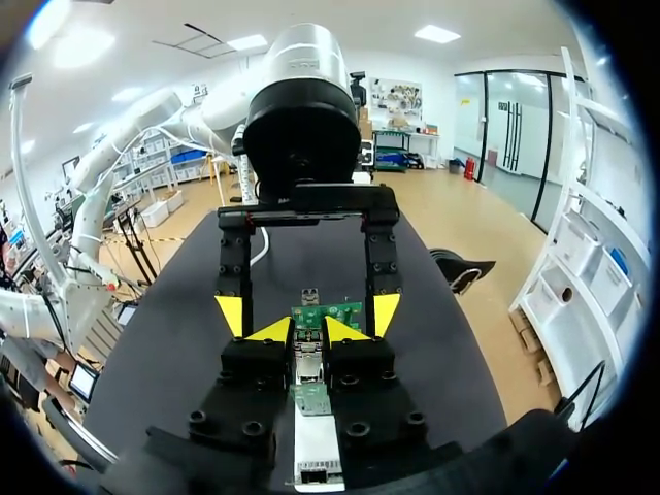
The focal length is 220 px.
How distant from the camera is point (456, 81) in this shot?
2.82m

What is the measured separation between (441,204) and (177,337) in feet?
9.26

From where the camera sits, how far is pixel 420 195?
8.630 feet

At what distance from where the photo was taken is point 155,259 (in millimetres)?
1813

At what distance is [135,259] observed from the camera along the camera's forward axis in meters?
1.28

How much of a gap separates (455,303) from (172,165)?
507.2 centimetres

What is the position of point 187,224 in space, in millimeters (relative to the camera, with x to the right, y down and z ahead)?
(-1633, -209, 2406)

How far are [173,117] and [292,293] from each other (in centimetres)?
54.0

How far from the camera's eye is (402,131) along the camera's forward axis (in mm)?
3382

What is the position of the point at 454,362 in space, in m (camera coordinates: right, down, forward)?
(0.210, 0.186, 0.244)

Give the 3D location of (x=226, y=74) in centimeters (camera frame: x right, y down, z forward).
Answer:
(-164.9, -304.3, 286.7)

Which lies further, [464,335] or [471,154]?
[471,154]

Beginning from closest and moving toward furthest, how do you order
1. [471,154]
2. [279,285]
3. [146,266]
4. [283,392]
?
[283,392] < [279,285] < [146,266] < [471,154]

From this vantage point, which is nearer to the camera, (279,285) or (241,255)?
(241,255)

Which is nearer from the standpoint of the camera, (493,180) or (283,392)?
(283,392)

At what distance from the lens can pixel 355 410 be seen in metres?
0.05

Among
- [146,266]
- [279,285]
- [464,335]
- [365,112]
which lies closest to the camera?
[464,335]

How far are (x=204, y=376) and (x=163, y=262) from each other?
203.1cm

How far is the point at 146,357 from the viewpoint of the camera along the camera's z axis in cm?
25.8

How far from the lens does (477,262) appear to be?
2.224ft

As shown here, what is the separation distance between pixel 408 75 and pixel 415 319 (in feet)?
14.33

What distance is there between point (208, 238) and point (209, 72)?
4.20 metres

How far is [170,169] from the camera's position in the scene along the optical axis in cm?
364.7
